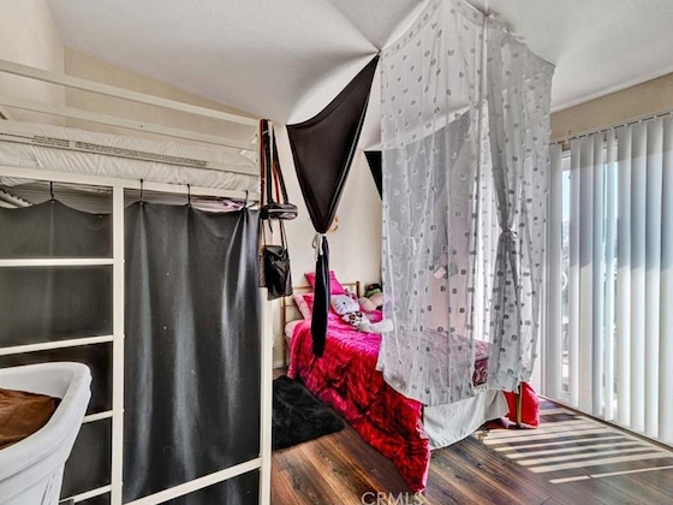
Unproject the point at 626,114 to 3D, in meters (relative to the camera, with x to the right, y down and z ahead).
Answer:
(2.21, -1.05, 2.46)

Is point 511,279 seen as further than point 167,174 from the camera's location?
Yes

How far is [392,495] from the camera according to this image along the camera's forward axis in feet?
5.81

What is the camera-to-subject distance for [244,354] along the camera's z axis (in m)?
1.47

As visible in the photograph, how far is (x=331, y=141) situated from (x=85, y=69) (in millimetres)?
2075

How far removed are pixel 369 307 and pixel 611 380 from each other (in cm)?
224

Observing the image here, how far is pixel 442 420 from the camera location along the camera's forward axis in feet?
7.05

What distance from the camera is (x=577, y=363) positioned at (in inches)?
104

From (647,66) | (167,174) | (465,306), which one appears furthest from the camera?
(647,66)

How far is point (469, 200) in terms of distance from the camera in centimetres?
165

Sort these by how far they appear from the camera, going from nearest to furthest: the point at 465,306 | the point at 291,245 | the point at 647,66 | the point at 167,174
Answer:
the point at 167,174 → the point at 465,306 → the point at 647,66 → the point at 291,245

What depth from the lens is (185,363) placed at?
1.31 metres

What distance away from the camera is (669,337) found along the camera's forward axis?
7.19 ft

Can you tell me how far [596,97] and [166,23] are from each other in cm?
328

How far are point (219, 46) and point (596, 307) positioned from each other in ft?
11.3

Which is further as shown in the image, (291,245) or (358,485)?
(291,245)

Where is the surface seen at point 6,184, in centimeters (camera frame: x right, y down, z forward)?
(-114, -23, 101)

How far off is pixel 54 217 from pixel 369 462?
2183mm

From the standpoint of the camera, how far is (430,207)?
1.69 metres

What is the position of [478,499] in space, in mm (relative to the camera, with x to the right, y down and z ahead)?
(795, 1388, 1761)

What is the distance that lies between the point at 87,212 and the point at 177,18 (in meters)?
1.48

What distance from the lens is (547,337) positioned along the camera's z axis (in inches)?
110
